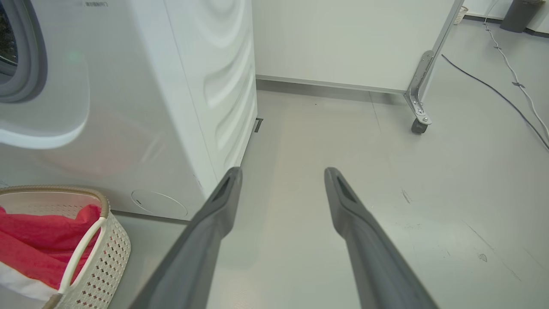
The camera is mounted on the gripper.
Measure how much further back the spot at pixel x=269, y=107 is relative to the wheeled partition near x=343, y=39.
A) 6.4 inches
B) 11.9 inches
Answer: A) 6.4 inches
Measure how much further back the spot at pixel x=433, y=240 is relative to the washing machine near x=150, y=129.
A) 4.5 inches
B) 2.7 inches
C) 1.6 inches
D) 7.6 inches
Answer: D) 7.6 inches
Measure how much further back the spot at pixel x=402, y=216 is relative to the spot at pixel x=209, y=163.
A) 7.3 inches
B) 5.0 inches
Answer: B) 5.0 inches
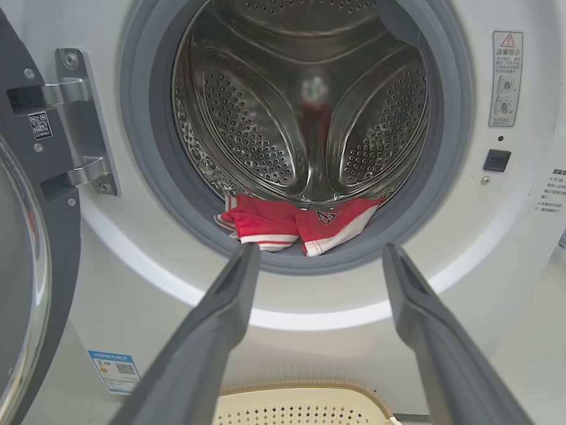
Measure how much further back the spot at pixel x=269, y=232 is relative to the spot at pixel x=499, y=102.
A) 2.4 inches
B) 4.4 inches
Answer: B) 4.4 inches
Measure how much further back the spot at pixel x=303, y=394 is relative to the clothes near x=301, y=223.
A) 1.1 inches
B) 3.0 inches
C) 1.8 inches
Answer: B) 3.0 inches
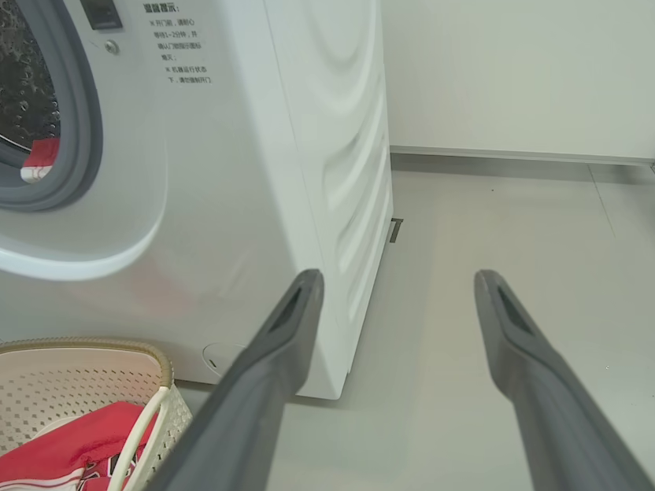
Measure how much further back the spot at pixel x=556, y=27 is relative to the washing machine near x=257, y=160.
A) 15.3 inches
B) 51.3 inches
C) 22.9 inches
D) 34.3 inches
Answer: A) 15.3 inches
